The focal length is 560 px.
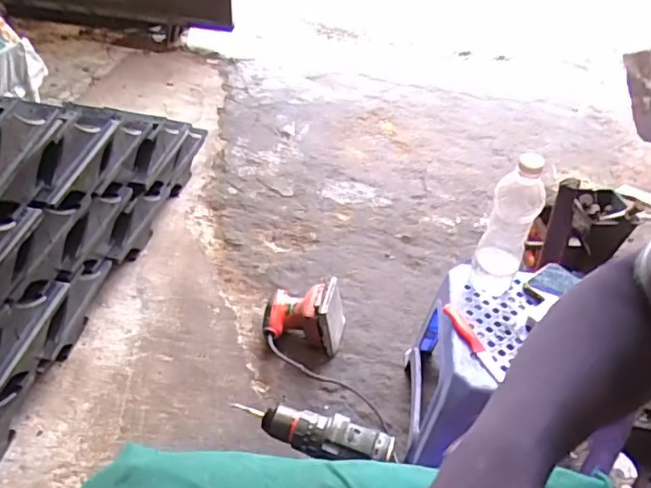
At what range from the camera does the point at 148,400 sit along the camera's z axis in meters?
0.92

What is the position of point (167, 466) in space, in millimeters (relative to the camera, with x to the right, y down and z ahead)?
(-105, 148, 374)

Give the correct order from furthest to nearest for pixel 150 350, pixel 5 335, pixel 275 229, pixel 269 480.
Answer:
pixel 275 229 → pixel 150 350 → pixel 5 335 → pixel 269 480

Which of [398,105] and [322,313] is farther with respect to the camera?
[398,105]

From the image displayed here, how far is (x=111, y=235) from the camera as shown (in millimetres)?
1030

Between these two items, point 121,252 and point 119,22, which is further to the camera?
point 119,22

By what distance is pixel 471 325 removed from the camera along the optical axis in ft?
2.54

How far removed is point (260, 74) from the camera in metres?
2.09

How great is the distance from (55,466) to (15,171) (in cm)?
43.3

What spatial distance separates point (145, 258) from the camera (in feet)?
3.82

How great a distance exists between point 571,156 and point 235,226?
1.15 m

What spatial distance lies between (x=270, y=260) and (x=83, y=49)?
3.944 ft

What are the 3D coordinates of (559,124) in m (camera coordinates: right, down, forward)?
(0.825, -0.423, 1.971)

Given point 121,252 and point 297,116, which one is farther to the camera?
point 297,116

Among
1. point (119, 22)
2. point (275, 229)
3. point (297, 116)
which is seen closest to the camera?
point (275, 229)

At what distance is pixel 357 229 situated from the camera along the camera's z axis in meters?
1.32

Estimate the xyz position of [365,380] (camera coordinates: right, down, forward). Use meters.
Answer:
(0.071, 0.243, 0.996)

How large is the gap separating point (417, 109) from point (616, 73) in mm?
889

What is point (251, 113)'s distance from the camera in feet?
5.77

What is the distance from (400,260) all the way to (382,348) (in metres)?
0.28

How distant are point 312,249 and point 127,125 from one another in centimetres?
45.8

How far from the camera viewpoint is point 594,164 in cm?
176.1

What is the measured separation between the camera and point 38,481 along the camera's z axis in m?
0.81
